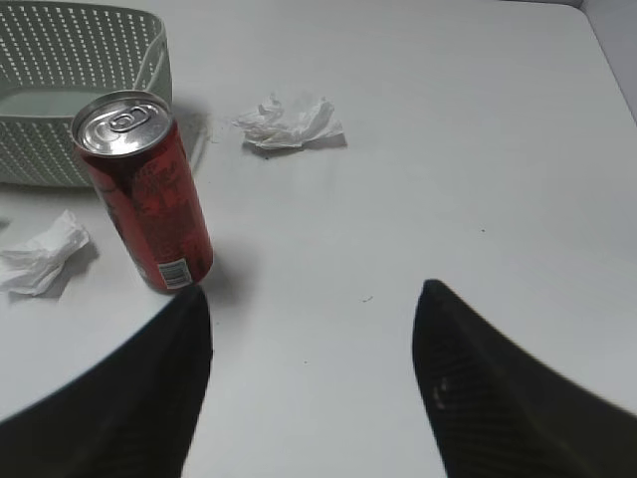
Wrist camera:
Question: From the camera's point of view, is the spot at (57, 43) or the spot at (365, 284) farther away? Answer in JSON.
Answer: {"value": "spot at (57, 43)"}

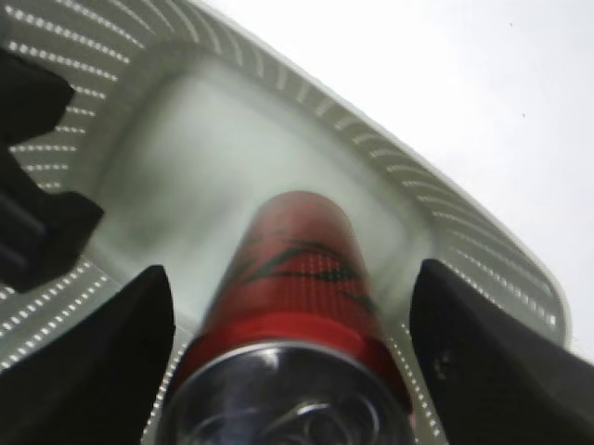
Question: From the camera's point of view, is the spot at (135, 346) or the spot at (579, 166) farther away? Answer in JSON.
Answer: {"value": "spot at (579, 166)"}

